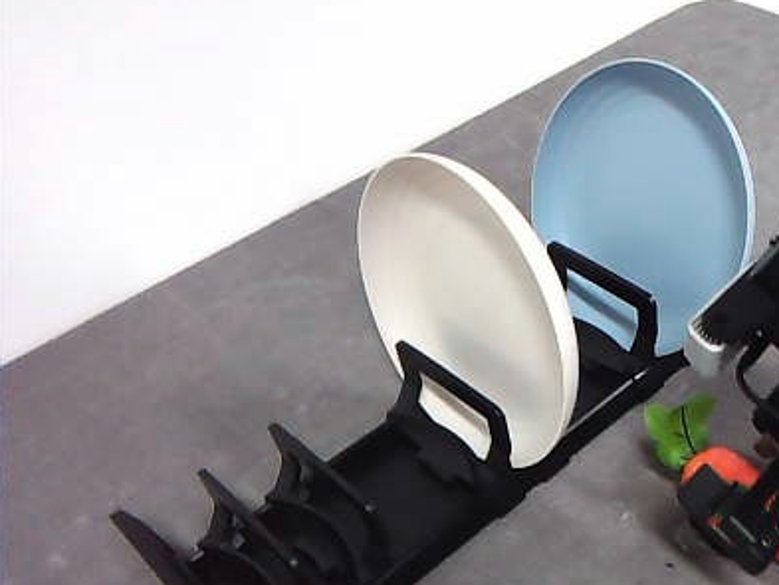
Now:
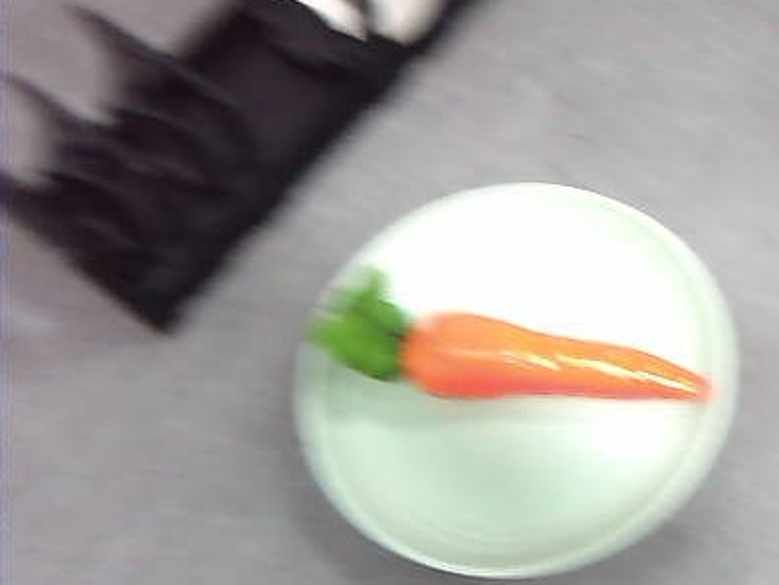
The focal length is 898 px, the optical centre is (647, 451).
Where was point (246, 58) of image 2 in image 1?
[396, 467]
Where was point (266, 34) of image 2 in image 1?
[416, 450]
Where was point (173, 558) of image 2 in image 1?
out of view
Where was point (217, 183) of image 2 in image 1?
[349, 573]
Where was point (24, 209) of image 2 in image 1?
out of view
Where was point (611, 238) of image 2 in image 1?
out of view
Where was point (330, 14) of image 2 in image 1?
[472, 443]
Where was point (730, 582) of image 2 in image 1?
out of view
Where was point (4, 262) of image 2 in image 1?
out of view
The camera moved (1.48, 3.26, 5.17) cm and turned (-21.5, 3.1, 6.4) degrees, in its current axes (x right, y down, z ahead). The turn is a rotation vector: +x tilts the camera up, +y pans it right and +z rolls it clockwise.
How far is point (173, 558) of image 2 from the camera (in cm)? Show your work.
Same point in image 1: out of view, so can't triangulate
Estimated depth ~ 42.9 cm
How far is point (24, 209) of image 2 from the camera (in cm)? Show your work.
Same point in image 1: out of view, so can't triangulate
Estimated depth ~ 42.0 cm
